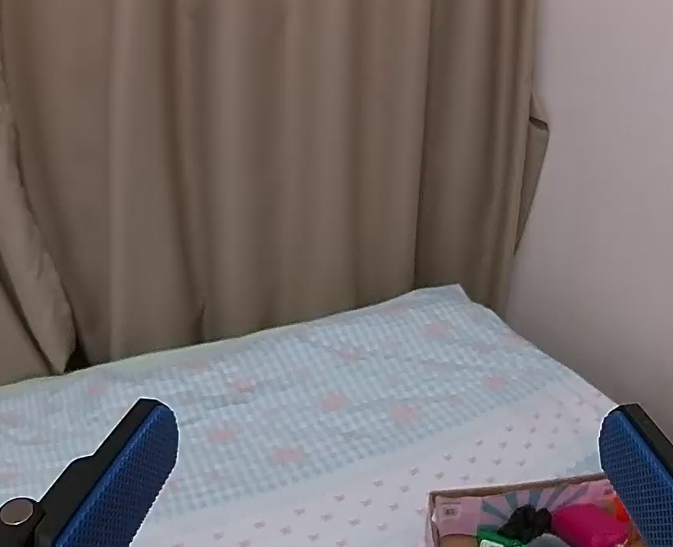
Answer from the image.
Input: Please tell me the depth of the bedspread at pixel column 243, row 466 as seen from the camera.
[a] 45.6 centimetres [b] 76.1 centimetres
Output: [b]
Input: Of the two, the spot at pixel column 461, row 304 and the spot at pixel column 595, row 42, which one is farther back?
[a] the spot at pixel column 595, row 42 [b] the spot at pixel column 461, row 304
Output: [b]
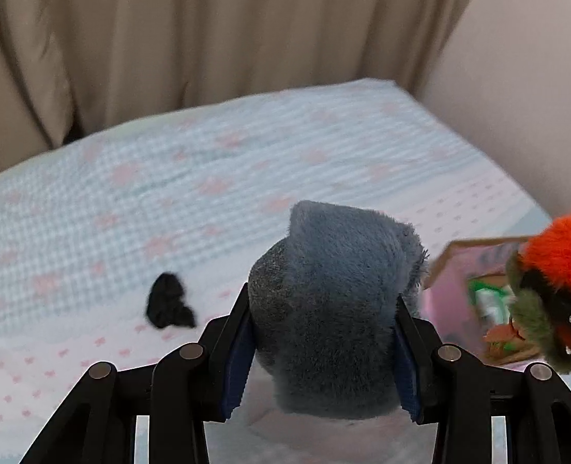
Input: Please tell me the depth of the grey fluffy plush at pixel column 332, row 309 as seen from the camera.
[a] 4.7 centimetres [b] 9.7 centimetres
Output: [b]
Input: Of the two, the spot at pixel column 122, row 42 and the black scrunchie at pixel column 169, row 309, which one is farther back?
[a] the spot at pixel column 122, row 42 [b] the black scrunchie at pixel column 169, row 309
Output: [a]
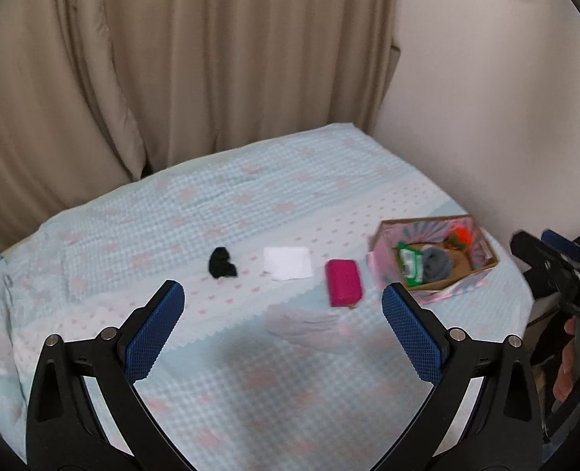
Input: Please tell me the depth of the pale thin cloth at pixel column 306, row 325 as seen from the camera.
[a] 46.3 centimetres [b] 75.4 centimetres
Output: [a]
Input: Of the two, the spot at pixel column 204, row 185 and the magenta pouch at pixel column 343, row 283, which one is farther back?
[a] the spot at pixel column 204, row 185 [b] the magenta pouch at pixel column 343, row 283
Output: [a]
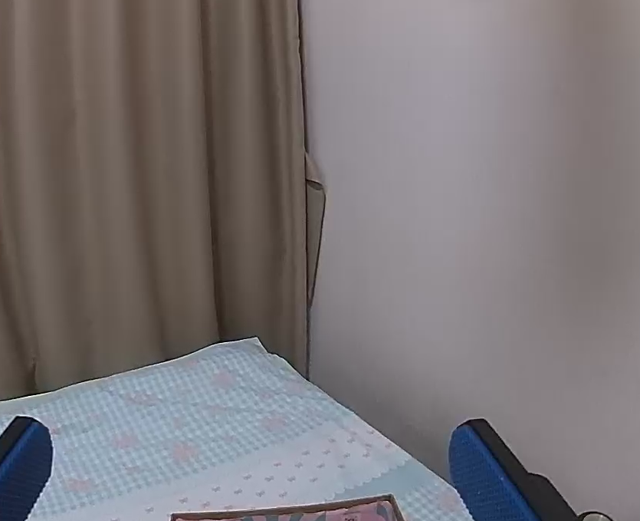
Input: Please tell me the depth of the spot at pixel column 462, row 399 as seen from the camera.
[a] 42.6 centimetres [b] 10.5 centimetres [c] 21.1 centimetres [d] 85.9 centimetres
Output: [d]
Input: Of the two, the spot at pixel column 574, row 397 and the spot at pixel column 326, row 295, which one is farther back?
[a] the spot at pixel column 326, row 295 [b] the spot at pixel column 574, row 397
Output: [a]
